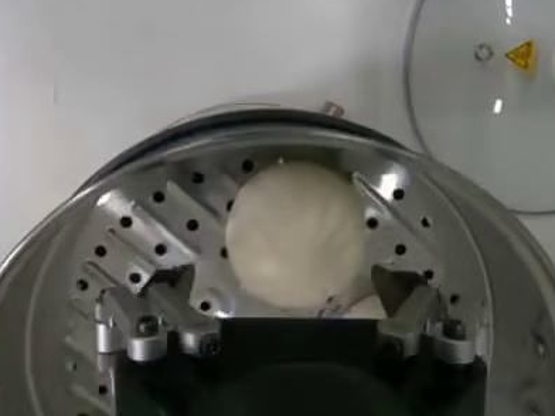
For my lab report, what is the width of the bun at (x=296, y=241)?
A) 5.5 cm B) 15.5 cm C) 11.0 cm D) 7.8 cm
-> D) 7.8 cm
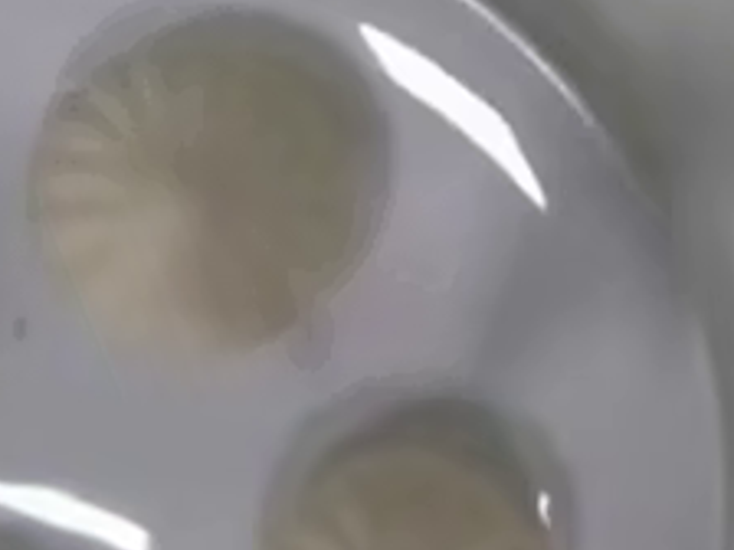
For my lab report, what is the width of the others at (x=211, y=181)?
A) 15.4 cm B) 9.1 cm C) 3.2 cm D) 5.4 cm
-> B) 9.1 cm
